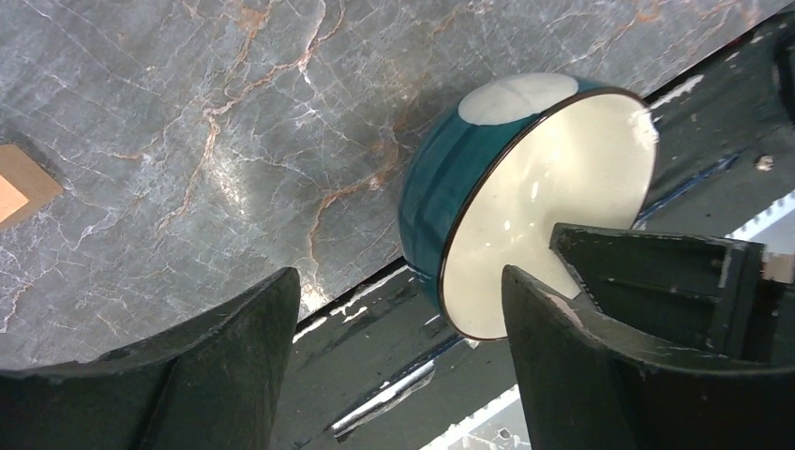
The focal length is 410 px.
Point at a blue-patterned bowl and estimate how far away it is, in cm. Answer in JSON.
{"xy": [533, 158], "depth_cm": 18.3}
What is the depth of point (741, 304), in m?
0.141
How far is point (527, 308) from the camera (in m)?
0.116
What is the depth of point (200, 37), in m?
0.175
